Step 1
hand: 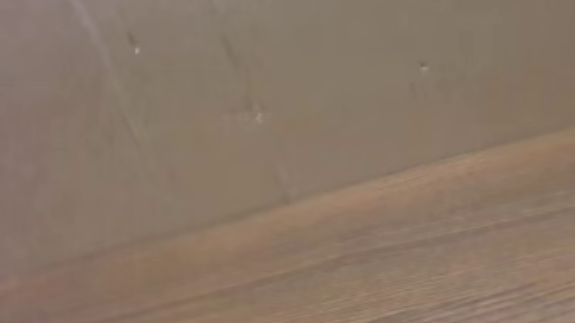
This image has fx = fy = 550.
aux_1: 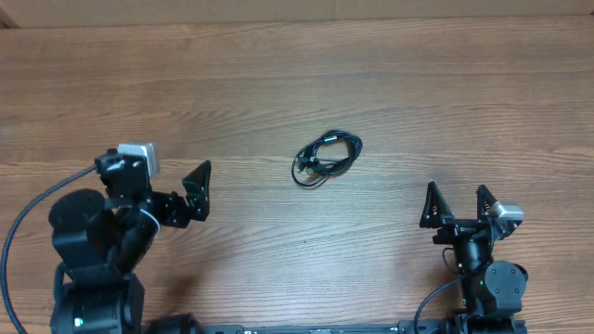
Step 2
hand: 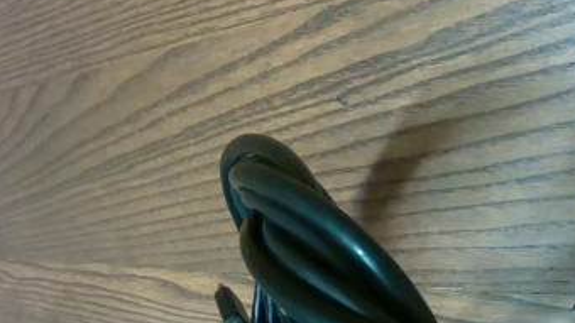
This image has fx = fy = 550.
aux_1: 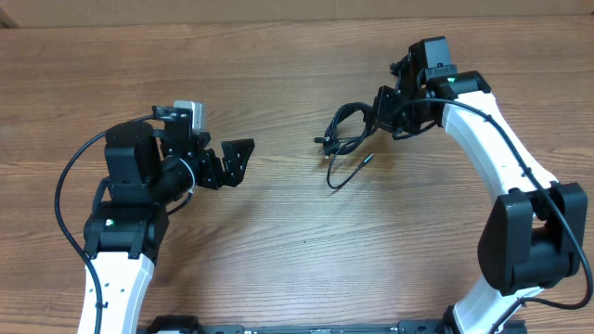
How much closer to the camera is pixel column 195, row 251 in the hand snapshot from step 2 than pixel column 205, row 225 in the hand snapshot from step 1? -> 38.9 centimetres
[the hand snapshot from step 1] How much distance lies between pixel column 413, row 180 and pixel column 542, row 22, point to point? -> 21.2 centimetres
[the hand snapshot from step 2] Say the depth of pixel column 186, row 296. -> 32.0 centimetres
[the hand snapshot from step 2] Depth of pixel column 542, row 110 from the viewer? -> 18.0 centimetres
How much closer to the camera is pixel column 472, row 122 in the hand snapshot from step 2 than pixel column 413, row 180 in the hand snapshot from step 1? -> 39.7 centimetres
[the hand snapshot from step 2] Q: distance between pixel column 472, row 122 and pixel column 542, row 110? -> 2.6 centimetres
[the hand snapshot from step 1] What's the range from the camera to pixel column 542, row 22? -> 54.2 centimetres
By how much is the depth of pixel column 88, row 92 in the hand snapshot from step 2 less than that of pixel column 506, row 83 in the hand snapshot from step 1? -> 22.3 centimetres
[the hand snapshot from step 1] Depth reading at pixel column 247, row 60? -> 61.4 centimetres
